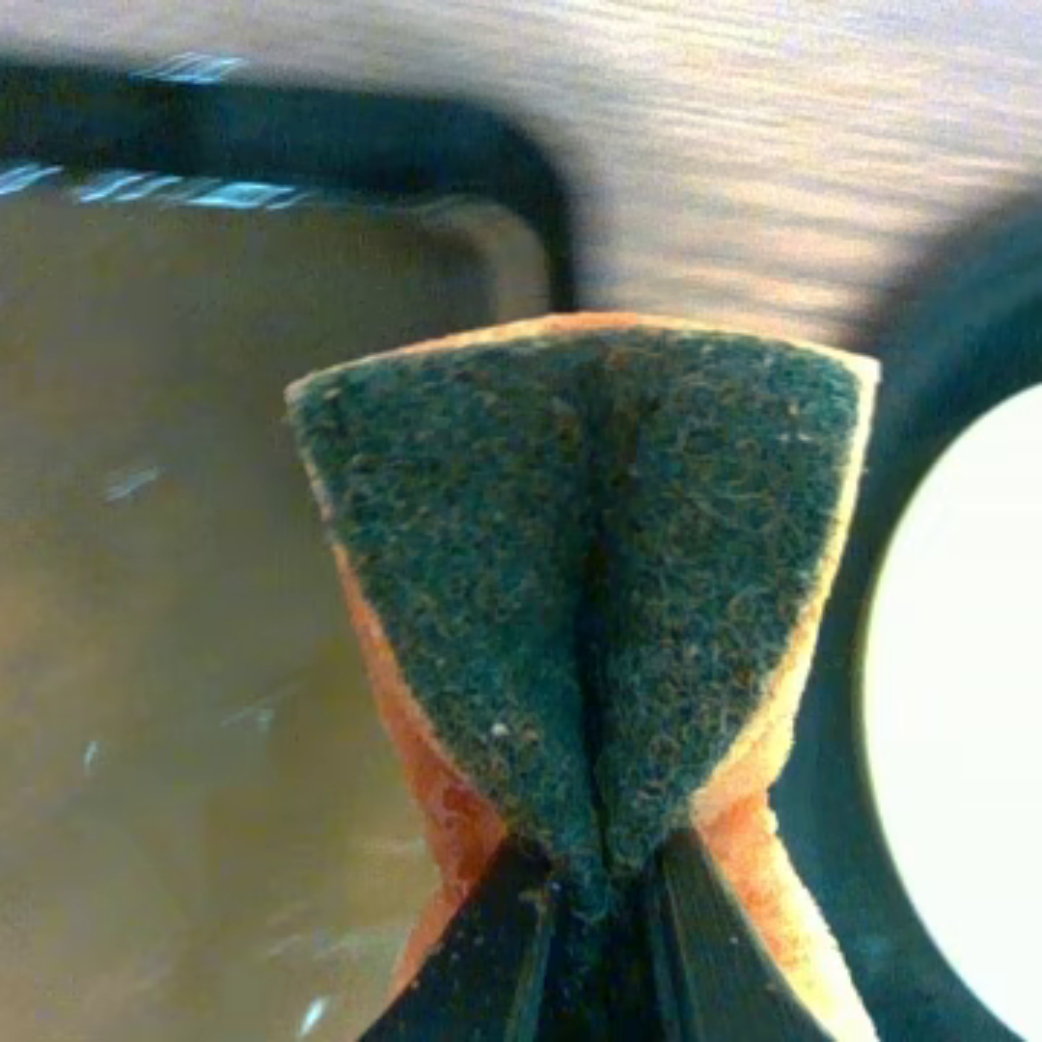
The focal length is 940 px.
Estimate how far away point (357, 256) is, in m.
0.22
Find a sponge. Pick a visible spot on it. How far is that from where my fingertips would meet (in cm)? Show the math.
Where the fingertips would meet: at (588, 856), depth ≈ 9.5 cm
Sponge: at (586, 467), depth ≈ 9.1 cm
Ahead = object depth - fingertip depth = 9.1 - 9.5 = -0.4 cm
Right of the fingertips ≈ 0.0 cm
Down from the fingertips ≈ -3.9 cm
Straight-line distance = √(ahead² + right² + down²) = √((-0.4)² + 0.0² + (-3.9)²) = 3.9 cm
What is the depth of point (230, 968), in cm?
19.3
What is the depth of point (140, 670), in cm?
19.7
